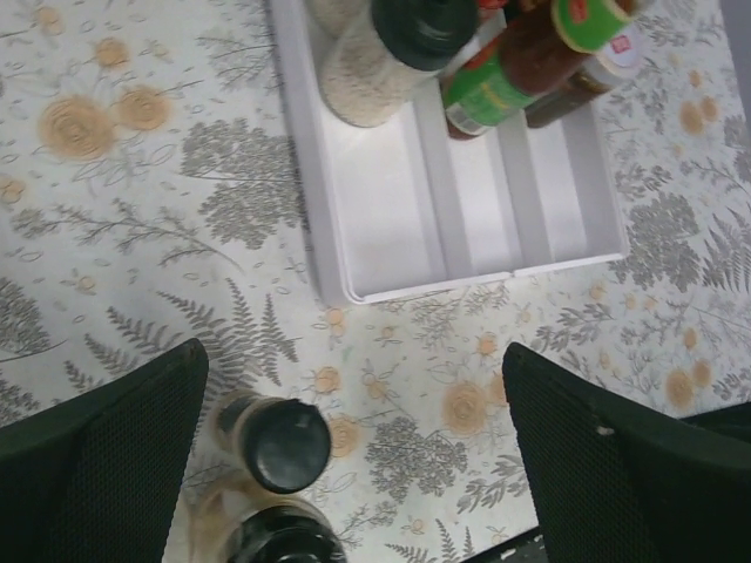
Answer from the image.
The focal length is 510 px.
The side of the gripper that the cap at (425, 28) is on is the right.
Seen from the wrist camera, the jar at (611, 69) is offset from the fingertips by 7.1in right.
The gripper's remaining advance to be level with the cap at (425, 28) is 8.2in.
